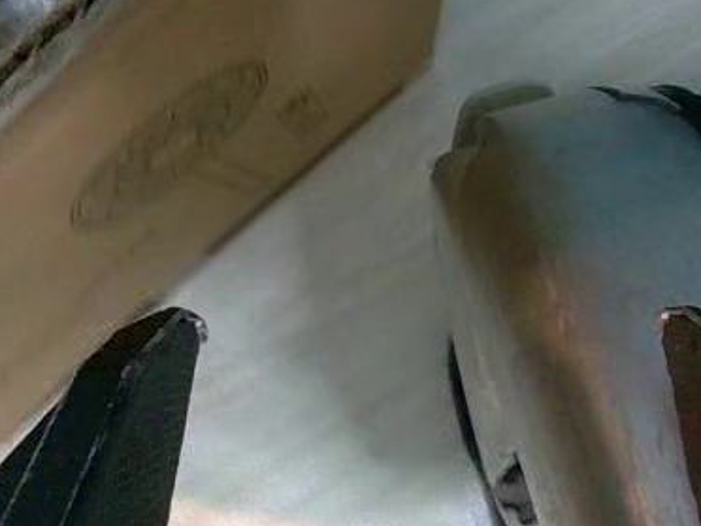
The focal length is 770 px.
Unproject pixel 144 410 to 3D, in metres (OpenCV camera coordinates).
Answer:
(-0.023, 0.017, 0.089)

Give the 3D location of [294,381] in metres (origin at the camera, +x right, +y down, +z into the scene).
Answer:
(-0.033, 0.072, 0.473)

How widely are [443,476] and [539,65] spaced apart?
258mm

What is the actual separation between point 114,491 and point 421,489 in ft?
1.354

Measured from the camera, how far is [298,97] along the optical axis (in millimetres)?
296

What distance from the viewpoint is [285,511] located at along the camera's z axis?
47.7 cm

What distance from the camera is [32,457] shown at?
0.077m

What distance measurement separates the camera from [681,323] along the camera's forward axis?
10.8 cm

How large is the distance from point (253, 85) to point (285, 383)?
25.2 cm

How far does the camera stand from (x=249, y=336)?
1.552ft

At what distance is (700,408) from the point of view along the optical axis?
0.327 ft

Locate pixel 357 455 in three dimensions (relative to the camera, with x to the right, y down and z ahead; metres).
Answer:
(0.005, 0.118, 0.473)

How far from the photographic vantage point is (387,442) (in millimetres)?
472

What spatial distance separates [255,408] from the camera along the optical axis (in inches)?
18.66

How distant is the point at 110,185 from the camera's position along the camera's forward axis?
241mm
